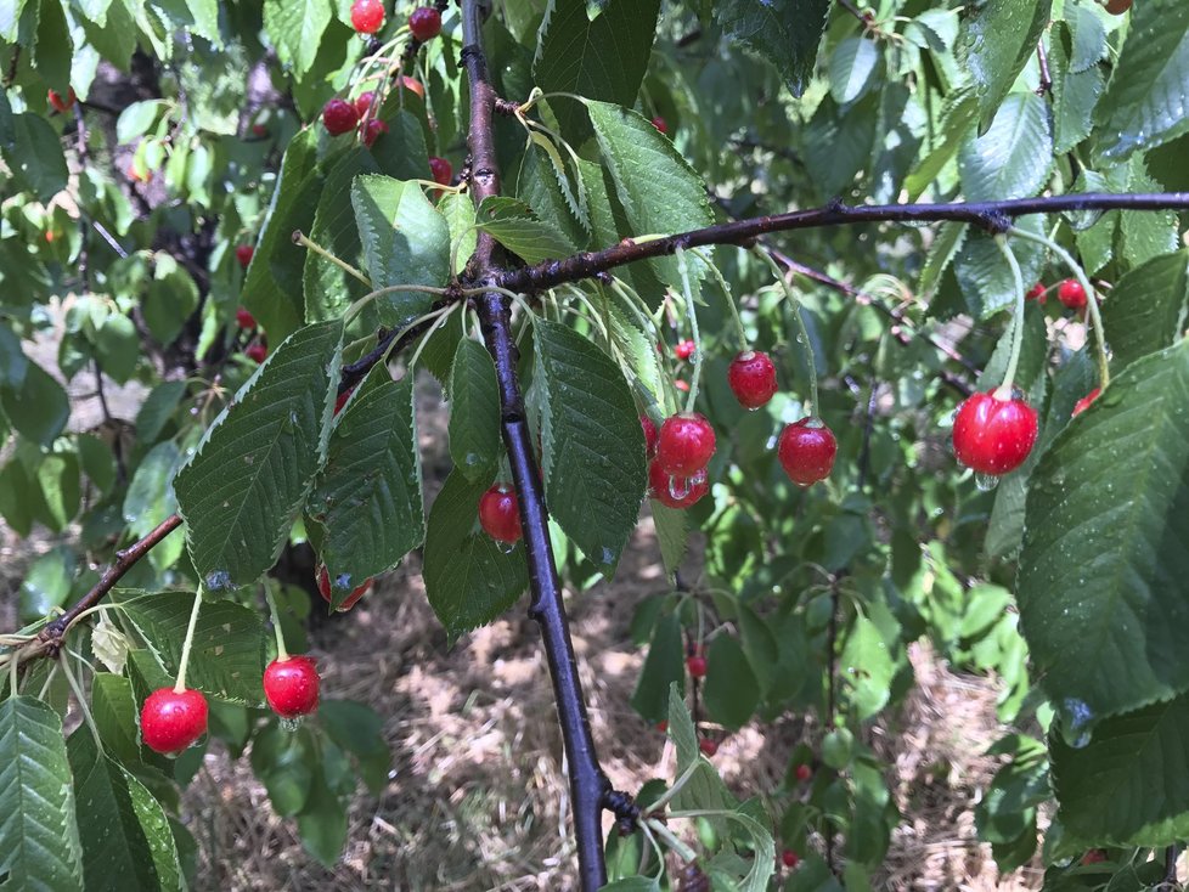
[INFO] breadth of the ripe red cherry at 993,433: 2.0 centimetres.
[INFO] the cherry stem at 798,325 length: 4.2 centimetres.
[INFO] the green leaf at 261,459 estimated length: 7.6 centimetres.
